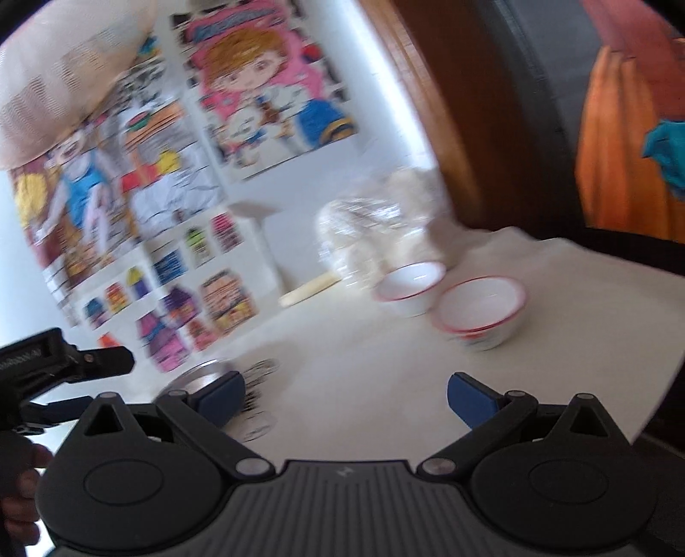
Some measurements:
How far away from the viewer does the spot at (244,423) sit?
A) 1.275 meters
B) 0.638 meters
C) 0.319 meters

C)

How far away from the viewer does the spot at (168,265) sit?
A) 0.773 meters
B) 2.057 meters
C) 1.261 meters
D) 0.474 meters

D)

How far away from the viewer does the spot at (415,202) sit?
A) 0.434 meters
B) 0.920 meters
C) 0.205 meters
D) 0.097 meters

A)

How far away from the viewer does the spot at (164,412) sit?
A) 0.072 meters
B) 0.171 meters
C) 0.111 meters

A)

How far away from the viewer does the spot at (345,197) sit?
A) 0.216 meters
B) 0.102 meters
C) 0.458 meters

C)

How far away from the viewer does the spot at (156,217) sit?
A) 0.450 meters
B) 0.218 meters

A)

